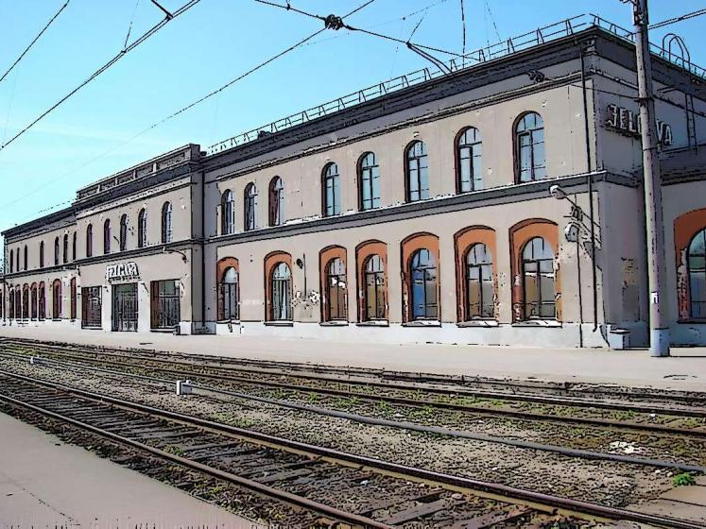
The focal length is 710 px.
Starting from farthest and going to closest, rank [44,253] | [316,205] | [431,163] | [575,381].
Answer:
[44,253] > [316,205] > [431,163] > [575,381]

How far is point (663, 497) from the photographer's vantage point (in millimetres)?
6251

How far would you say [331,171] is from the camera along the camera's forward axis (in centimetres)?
3187

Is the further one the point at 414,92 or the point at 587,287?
the point at 414,92

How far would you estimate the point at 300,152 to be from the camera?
109ft

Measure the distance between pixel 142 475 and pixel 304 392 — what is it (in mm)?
7001

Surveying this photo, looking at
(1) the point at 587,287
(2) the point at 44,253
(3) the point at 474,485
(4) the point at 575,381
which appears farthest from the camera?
(2) the point at 44,253

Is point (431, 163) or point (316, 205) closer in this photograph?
point (431, 163)

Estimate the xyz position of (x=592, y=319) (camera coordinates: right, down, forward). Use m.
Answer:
(7.52, 1.74, 22.25)

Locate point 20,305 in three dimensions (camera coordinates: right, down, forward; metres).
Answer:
(-32.27, 3.99, 68.31)

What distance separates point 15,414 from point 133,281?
111 feet

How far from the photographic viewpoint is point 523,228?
79.4ft

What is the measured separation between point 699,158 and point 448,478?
70.0ft

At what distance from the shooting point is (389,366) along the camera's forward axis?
19.2 metres

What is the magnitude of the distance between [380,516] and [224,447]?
143 inches

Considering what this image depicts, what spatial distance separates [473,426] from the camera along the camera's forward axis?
1019 centimetres

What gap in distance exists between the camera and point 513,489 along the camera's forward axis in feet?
20.4

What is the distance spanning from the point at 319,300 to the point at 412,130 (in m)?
8.84

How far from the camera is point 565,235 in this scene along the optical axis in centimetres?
2271

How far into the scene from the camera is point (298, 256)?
33.1 metres

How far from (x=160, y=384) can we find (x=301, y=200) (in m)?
17.9

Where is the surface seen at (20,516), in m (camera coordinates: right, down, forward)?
(-2.90, 2.20, 6.15)

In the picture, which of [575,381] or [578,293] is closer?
[575,381]
